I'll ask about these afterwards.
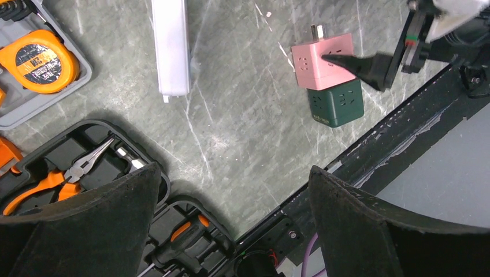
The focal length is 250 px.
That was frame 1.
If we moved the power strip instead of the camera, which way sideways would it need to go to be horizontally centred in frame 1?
Right
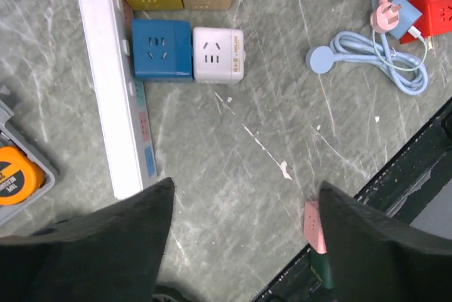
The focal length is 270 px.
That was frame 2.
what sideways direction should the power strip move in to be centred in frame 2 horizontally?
Right
